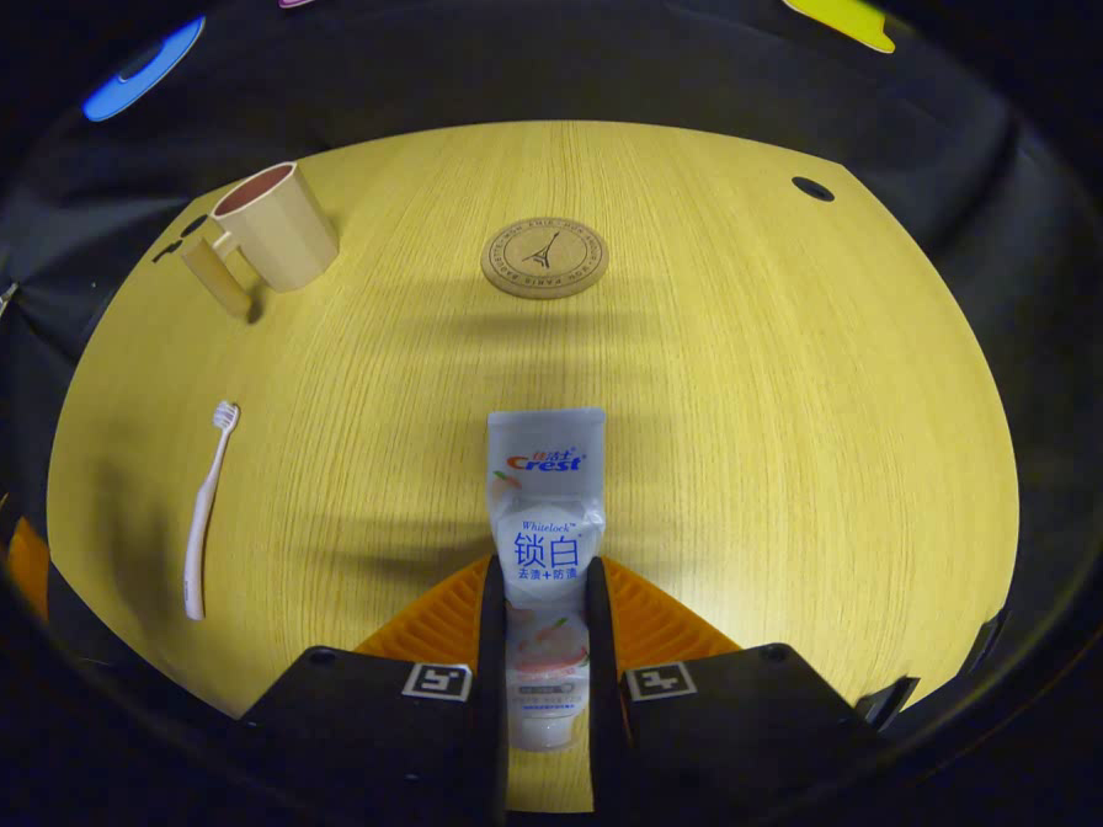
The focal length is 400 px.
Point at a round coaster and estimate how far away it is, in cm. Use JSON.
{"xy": [544, 256], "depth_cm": 26.4}
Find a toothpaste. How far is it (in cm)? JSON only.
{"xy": [544, 443], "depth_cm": 13.5}
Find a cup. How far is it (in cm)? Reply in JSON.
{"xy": [271, 219], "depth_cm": 20.5}
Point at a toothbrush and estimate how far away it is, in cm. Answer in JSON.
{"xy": [227, 412], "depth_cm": 20.8}
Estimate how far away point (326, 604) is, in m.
0.161
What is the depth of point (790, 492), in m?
0.182
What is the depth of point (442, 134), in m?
0.396
